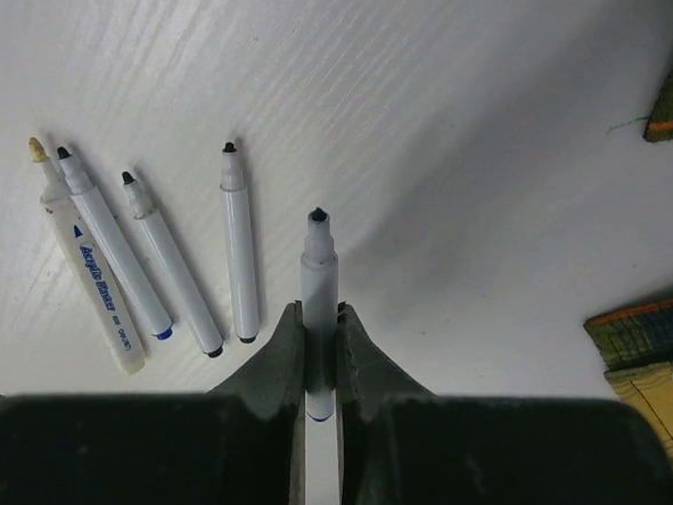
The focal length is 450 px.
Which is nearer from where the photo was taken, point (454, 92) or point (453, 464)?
point (453, 464)

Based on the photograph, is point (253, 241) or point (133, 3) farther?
point (253, 241)

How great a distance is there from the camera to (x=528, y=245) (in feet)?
0.481

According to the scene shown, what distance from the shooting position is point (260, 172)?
14.4 centimetres

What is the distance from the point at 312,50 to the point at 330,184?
0.040m

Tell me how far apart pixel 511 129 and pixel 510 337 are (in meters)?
0.083

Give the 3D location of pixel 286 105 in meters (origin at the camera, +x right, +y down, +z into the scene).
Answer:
(-0.015, -0.043, 0.130)

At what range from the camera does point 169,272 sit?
0.544 ft

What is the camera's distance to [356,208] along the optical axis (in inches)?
5.80

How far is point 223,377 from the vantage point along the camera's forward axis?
210mm

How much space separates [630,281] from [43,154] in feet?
0.658

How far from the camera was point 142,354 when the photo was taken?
203 millimetres

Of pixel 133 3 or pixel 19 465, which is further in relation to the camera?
pixel 133 3

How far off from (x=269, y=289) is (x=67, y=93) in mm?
94

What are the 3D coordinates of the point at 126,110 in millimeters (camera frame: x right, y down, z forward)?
(-65, -44, 138)

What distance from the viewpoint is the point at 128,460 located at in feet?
0.103

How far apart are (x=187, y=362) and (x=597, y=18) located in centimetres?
19.8

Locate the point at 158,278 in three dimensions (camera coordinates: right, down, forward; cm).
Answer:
(-7.1, 1.0, 17.6)

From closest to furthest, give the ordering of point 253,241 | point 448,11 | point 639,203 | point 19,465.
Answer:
point 19,465
point 448,11
point 639,203
point 253,241

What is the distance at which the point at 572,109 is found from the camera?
121mm

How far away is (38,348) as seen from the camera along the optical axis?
218mm

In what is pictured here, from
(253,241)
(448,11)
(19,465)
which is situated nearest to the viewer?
(19,465)
